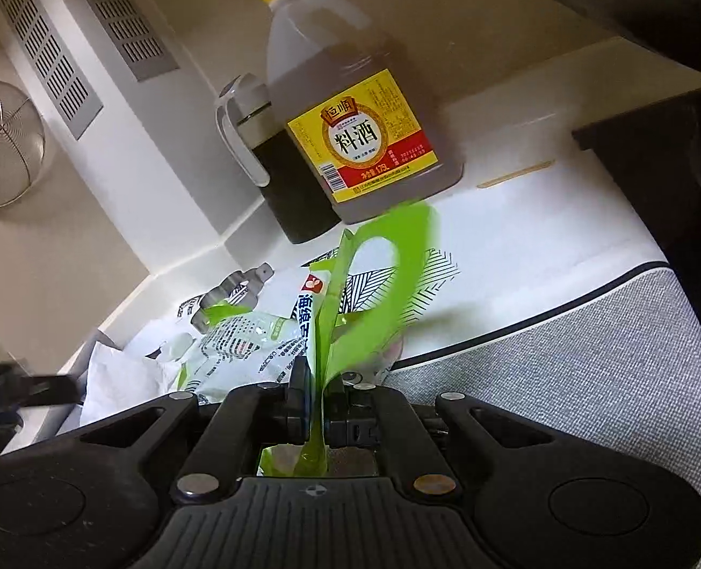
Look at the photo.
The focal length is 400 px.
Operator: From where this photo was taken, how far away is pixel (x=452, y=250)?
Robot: 22.5 centimeters
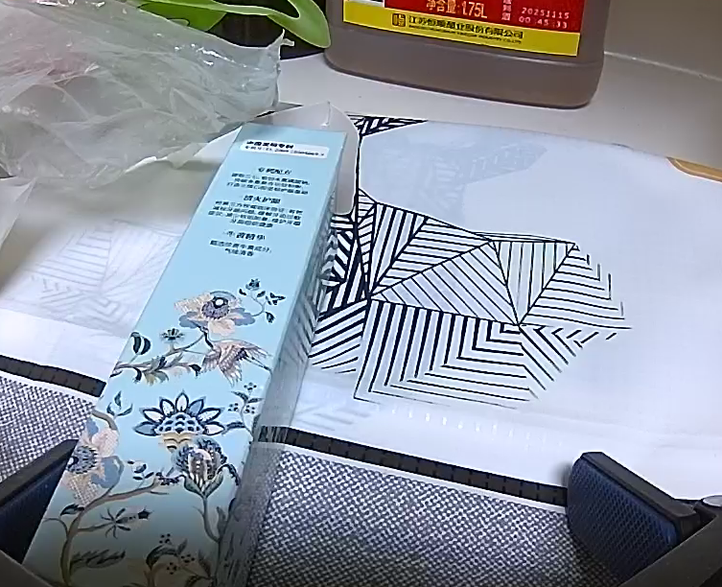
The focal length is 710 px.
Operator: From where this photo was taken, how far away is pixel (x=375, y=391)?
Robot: 16.5 centimeters
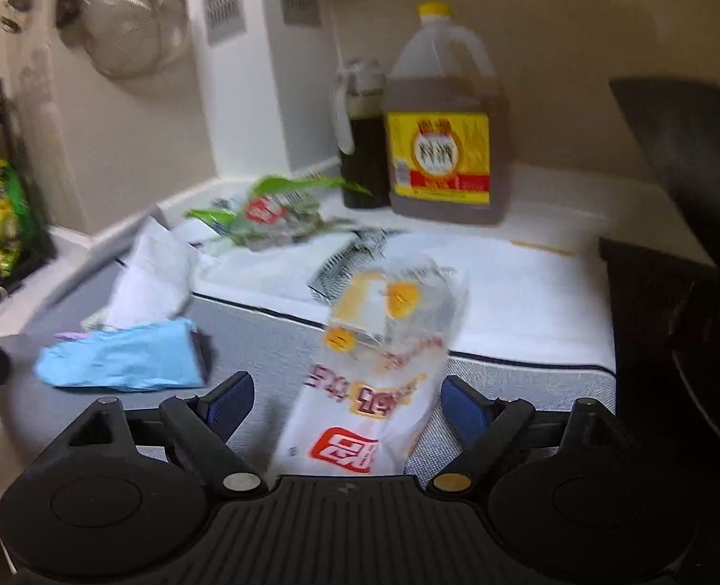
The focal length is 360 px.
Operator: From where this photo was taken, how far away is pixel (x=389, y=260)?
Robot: 29.3 centimeters
